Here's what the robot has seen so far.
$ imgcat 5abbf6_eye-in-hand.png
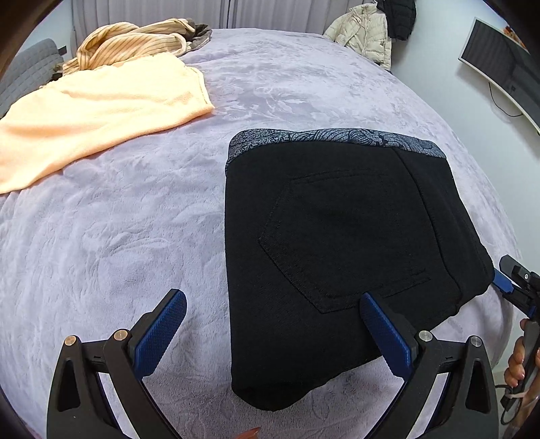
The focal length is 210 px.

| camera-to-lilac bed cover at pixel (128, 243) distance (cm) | 16.2 |
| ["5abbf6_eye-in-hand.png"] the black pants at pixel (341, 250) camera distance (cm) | 13.0 |
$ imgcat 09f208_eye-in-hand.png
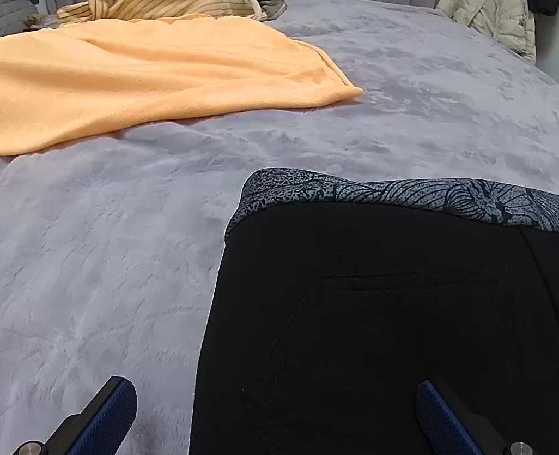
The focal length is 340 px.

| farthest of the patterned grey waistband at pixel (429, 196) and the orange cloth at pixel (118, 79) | orange cloth |
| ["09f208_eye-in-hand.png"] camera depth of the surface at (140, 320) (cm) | 17.4 |
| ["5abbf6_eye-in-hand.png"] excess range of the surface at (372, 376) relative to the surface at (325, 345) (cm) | 2.2 |
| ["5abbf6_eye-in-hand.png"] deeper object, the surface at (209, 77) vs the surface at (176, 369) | surface at (209, 77) |
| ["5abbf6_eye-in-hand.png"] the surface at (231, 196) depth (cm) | 14.8 |
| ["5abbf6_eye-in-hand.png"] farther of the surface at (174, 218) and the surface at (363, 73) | surface at (363, 73) |
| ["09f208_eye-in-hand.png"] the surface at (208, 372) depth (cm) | 10.9 |
